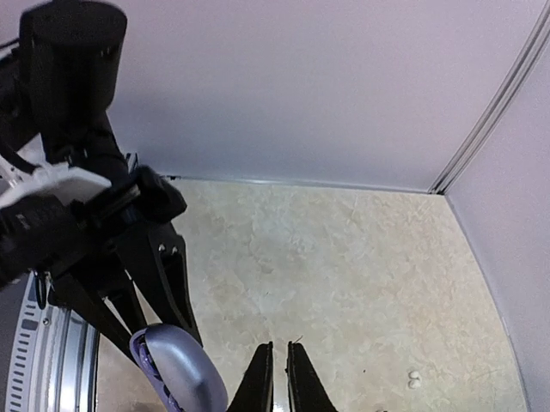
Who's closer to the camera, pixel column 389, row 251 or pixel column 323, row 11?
Pixel column 323, row 11.
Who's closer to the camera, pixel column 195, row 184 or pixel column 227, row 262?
Pixel column 227, row 262.
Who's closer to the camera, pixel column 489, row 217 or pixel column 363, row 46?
Pixel column 363, row 46.
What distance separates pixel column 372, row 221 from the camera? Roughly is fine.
Roughly 541 millimeters.
